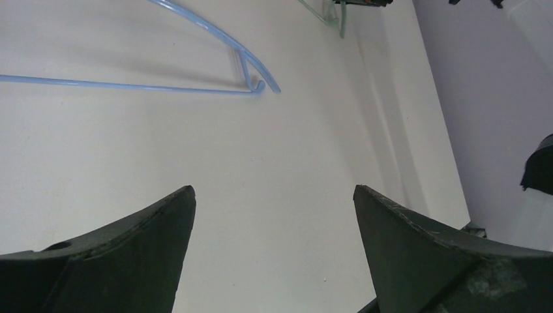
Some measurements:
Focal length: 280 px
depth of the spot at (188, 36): 33.7 centimetres
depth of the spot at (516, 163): 65.7 centimetres
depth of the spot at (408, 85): 63.3 centimetres
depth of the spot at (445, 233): 8.3 centimetres
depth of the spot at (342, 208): 44.1 centimetres
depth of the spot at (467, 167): 73.3 centimetres
